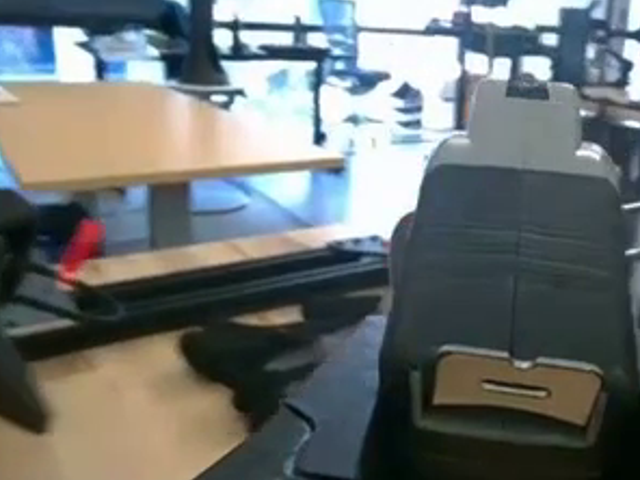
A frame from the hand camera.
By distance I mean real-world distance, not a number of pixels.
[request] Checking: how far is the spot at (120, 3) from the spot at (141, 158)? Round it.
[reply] 2.3 meters.
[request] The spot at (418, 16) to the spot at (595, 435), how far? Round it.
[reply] 4.8 meters.
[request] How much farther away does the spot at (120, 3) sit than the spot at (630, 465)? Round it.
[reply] 3.7 meters.
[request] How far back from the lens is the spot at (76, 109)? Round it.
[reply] 2.4 meters.
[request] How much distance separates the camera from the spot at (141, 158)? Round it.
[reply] 1.8 meters.
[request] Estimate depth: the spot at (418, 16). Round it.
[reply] 4.6 meters.
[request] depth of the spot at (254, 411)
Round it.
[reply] 0.4 meters.
